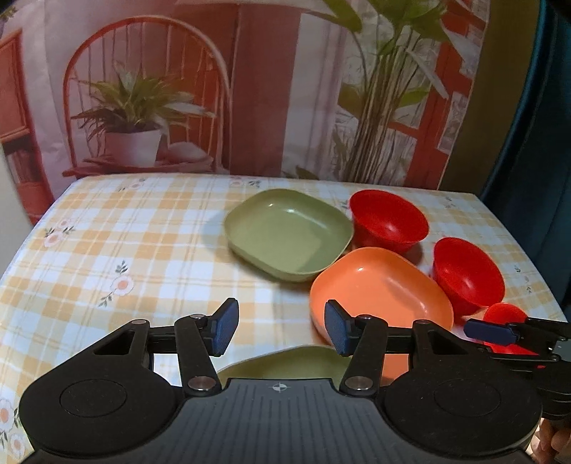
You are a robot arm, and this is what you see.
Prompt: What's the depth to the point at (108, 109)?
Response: 42.6 cm.

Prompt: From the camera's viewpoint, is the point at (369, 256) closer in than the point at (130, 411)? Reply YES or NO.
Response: NO.

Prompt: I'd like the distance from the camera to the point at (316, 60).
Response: 39.6 cm.

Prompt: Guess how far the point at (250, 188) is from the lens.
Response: 43.3 cm.

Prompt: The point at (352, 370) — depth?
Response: 6.4 cm.

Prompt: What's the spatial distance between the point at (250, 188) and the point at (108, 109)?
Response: 36.5 cm.

